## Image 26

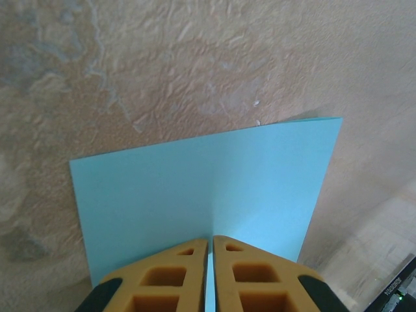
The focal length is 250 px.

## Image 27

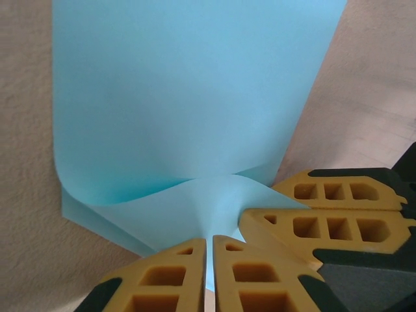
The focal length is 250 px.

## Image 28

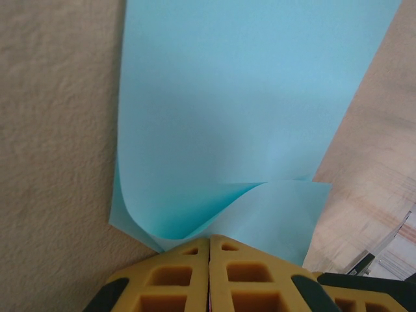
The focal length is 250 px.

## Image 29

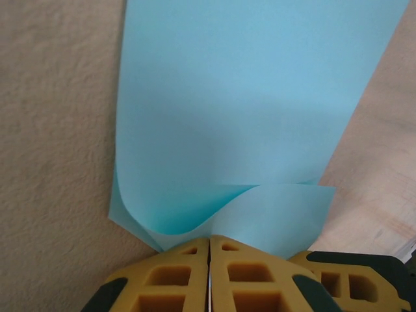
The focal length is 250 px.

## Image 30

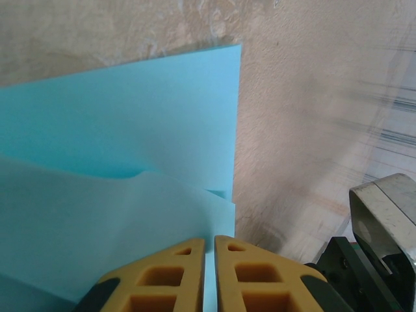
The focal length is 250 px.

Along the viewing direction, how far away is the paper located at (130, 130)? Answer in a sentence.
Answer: Its depth is about 2 in.
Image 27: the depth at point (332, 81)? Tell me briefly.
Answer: Estimated at 5 in.
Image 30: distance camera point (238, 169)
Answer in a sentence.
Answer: It's roughly 4 in from the lens.
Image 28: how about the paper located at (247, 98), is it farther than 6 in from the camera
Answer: nope
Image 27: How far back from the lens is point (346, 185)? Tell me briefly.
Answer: Close to 5 in.
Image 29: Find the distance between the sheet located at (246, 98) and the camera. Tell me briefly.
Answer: Maybe 3 in.
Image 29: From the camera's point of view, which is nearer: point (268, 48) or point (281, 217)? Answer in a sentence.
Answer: Point (268, 48) is closer.
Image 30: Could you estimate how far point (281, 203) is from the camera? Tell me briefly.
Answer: Close to 6 in.
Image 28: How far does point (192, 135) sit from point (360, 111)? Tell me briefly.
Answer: 4 in or so.
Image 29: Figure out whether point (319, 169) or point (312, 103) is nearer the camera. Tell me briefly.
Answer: Should be point (312, 103).
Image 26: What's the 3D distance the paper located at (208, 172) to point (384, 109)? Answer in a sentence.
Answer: They're about 4 in apart.
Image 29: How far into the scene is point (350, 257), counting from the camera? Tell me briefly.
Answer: Somewhere near 5 in.
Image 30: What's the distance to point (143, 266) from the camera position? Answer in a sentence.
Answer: The depth is 3 in.
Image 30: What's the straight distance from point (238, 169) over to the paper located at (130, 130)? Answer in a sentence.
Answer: It's about 2 in.
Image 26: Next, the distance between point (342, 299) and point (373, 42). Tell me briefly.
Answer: Close to 10 in.
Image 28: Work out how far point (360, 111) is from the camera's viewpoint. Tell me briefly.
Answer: Close to 5 in.
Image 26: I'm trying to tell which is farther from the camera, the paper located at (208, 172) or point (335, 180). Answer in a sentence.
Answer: Point (335, 180) is the more distant one.
